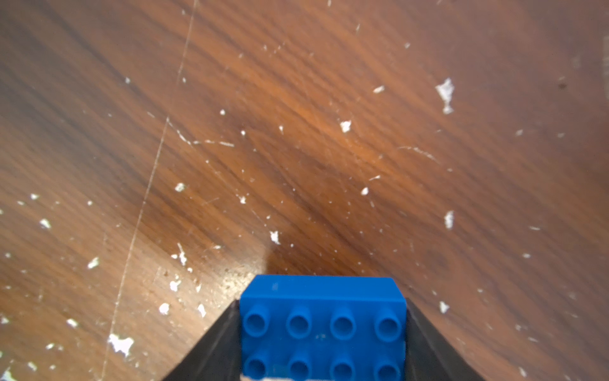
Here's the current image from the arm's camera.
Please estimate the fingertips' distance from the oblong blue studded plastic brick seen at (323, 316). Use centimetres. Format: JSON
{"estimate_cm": 2.2}
